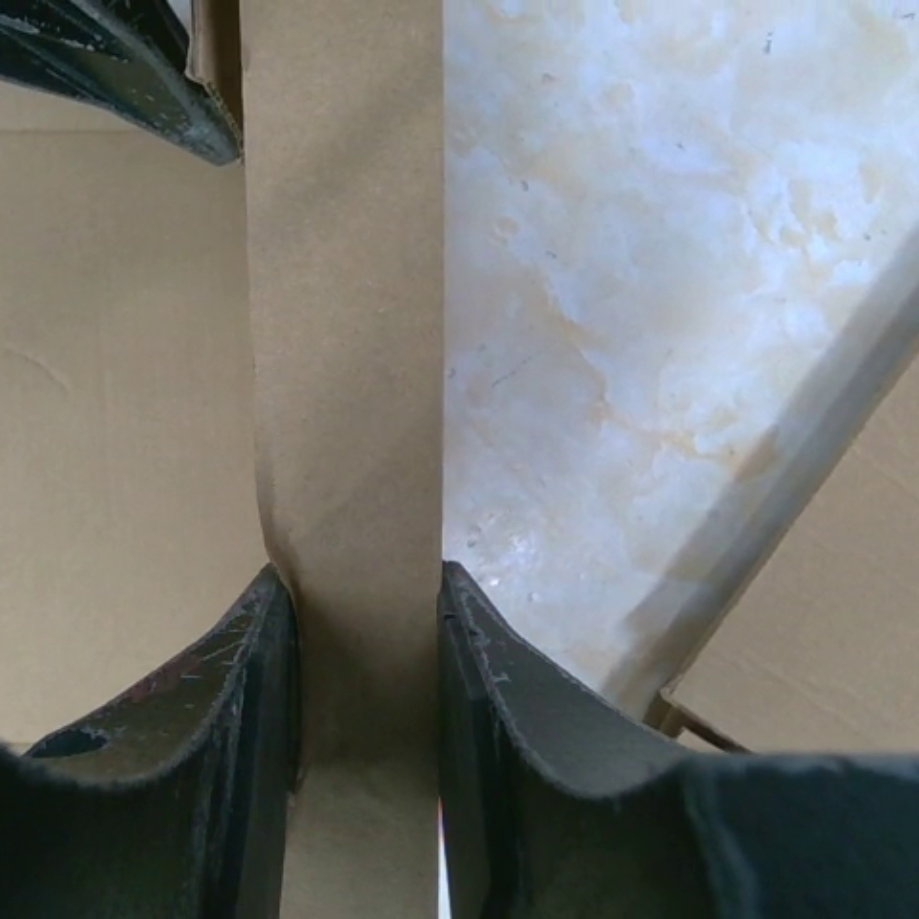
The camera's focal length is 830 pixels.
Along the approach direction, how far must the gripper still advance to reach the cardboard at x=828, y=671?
Counting only the direction the gripper points, the cardboard at x=828, y=671 is ahead of the jaw tips by 2.8 cm.

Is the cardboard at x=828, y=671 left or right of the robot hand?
Compared with the jaws, the cardboard at x=828, y=671 is off to the right.

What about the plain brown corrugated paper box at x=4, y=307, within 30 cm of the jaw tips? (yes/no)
Yes.

